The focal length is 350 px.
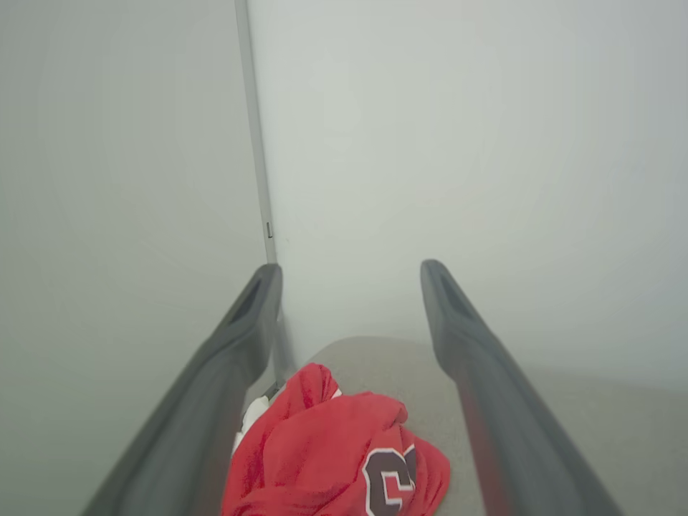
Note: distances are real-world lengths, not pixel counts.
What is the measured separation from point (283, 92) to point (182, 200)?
0.939 feet

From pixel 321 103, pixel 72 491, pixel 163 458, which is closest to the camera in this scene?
pixel 163 458

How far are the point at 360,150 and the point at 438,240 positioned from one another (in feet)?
0.728

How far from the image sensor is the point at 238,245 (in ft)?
2.355

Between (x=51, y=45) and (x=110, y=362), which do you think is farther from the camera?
(x=110, y=362)

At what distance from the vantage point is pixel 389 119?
23.85 inches

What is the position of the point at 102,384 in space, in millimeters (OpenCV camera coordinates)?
(-348, 182, 521)

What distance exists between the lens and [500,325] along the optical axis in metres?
0.622

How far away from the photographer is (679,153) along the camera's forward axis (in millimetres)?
438

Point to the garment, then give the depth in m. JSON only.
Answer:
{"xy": [334, 459], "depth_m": 0.264}

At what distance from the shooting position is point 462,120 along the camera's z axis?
21.81 inches

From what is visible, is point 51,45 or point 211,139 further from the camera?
point 211,139

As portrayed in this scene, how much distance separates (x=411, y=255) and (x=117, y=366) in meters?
0.509

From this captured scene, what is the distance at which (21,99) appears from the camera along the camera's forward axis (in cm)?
38.9

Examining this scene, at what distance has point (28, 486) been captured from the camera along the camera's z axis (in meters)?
0.447

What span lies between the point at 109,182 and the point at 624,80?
2.381 feet

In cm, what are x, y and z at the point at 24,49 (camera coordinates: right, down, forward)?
(-35.7, -23.2, 38.3)

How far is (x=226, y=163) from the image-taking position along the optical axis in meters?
0.662
